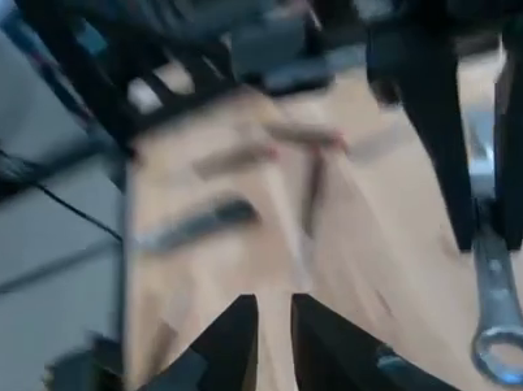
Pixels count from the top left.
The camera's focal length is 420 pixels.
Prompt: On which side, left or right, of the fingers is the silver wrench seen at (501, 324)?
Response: Right for the silver wrench seen at (501, 324).

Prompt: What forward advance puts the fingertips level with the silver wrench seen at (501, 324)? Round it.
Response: Something like 1 cm.

